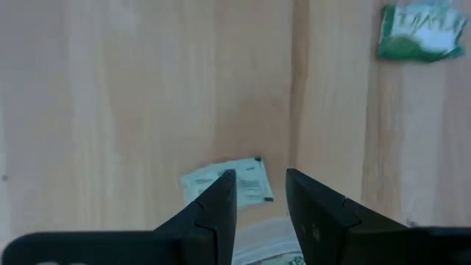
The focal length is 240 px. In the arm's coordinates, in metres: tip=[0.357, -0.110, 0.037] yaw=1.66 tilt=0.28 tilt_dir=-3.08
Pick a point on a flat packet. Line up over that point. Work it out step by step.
Flat packet: at (252, 181)
Spot straight below the gripper: (253, 162)
Error right in the image ≈ -0.001 m
Error up in the image ≈ -0.012 m
Image right, in the arm's axes = (cos(yaw), sin(yaw)) = (cos(1.66), sin(1.66)) = (-0.089, 0.996)
Image up, in the arm's axes = (-sin(yaw), cos(yaw)) = (-0.996, -0.089)
Move = error right × image right + error up × image up = -0.001 × (-0.089, 0.996) + (-0.012) × (-0.996, -0.089) = (0.012, 0.000) m
New position = tip + move = (0.357, -0.110) + (0.012, 0.000) = (0.369, -0.110) m
Length of the move = √(0.012² + 0.000²) = 0.012 m
Lined up before moving (within 0.02 m)? 0.012 < 0.02, so yes
